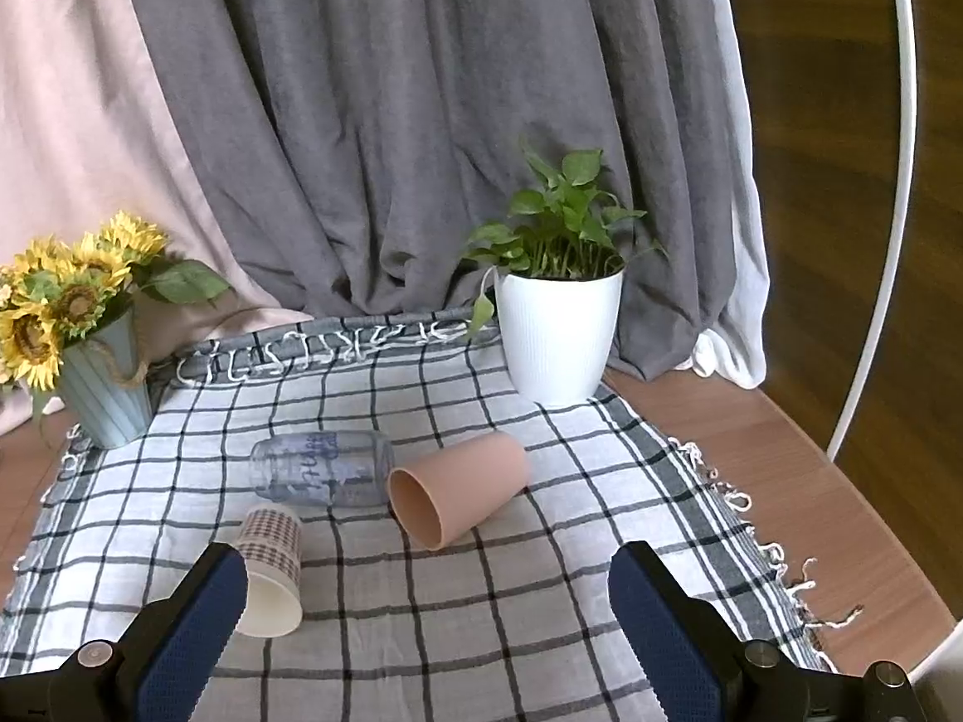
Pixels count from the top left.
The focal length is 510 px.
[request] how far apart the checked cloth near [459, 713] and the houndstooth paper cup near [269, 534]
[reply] 19.1 cm
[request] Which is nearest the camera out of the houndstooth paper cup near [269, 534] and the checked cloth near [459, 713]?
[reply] the checked cloth
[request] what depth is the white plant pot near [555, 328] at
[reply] 50.2 cm
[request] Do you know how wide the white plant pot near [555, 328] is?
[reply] 12.1 cm
